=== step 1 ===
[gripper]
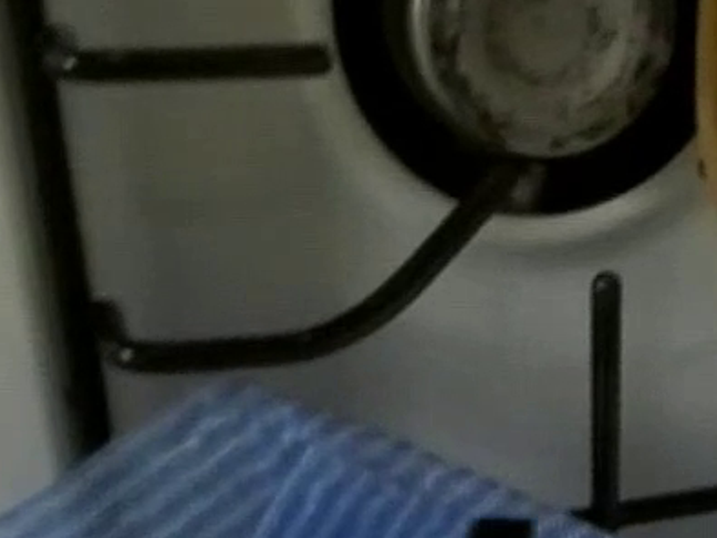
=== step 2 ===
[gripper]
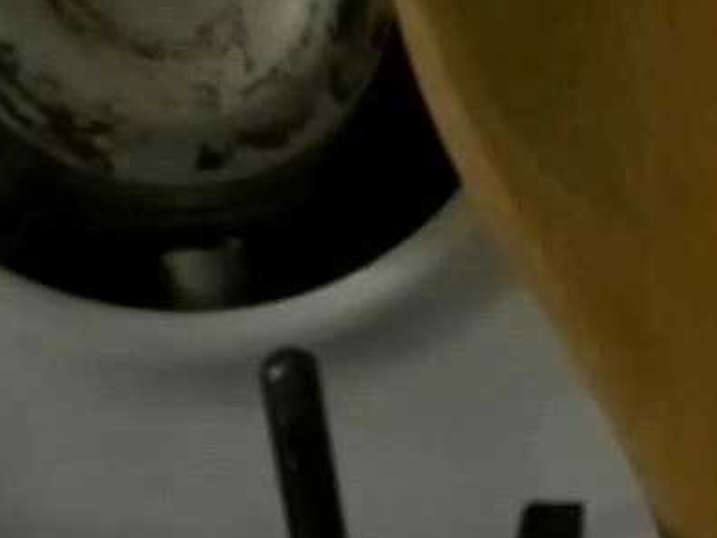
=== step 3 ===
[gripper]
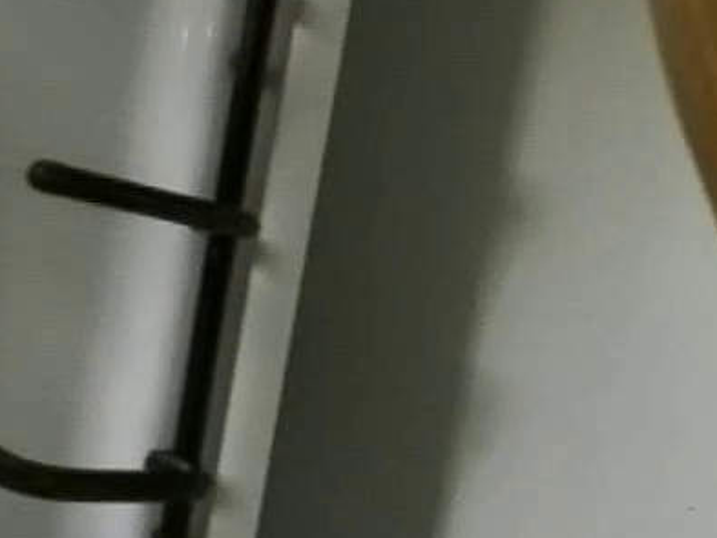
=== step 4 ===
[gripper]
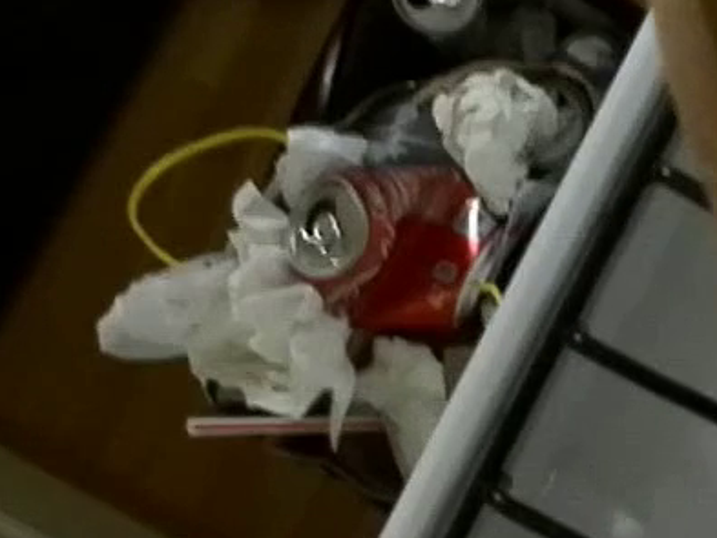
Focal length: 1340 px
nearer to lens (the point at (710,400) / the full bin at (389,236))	The point at (710,400).
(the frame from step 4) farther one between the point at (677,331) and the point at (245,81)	The point at (245,81).
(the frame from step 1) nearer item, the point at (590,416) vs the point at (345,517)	The point at (345,517).
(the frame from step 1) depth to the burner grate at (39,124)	296 mm.
